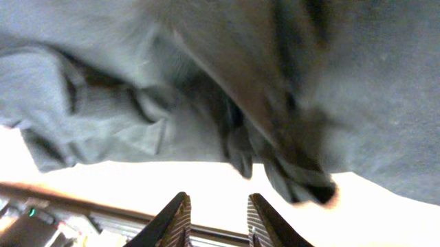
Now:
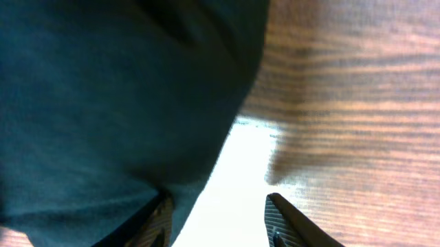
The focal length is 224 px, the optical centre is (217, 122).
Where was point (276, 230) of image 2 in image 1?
on the gripper
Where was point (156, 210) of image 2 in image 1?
on the gripper
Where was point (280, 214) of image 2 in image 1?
on the gripper
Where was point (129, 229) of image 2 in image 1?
on the gripper
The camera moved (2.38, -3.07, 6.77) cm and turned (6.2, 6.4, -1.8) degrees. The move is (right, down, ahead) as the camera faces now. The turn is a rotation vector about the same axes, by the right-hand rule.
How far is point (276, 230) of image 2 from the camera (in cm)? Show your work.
Match in image 1: it moves with the camera, so can't triangulate
Depth by eye ≈ 8.0 cm
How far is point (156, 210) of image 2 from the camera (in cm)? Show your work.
Match in image 1: it moves with the camera, so can't triangulate
Depth by eye ≈ 7.5 cm
